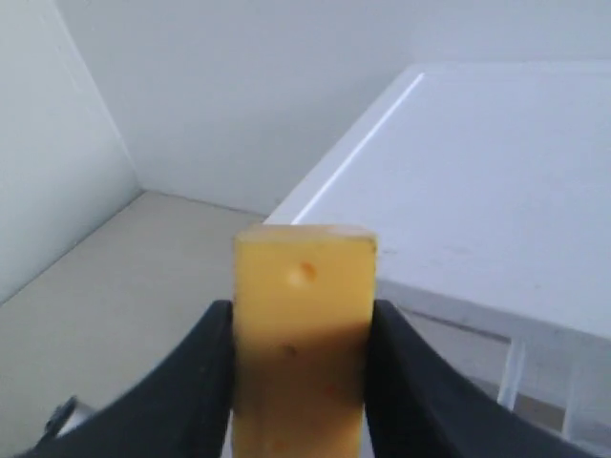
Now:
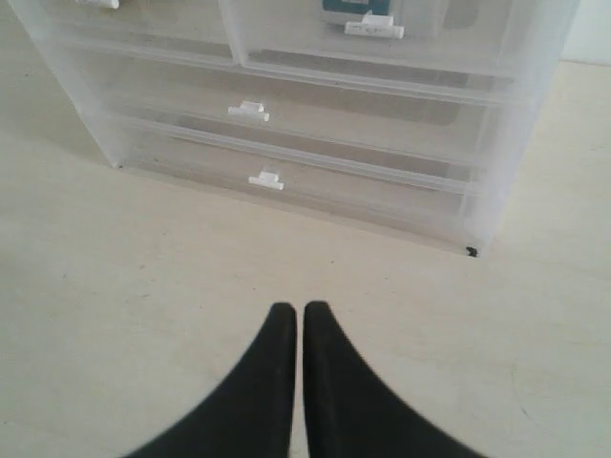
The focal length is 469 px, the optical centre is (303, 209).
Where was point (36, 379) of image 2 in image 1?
out of view
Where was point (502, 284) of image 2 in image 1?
out of view
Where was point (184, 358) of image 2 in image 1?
out of view
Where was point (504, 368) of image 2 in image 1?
out of view
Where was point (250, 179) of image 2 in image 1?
out of view
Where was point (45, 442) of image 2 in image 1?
out of view
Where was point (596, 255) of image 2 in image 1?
out of view
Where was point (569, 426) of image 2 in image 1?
out of view
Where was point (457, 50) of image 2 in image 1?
out of view
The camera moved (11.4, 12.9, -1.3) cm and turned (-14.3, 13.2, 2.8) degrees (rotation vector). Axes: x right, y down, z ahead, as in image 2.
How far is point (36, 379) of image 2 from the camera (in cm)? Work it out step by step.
Match in image 1: out of view, so can't triangulate
Depth by eye: about 34.9 cm
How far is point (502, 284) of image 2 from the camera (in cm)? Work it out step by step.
Match in image 1: out of view, so can't triangulate
Depth by eye: about 35.0 cm
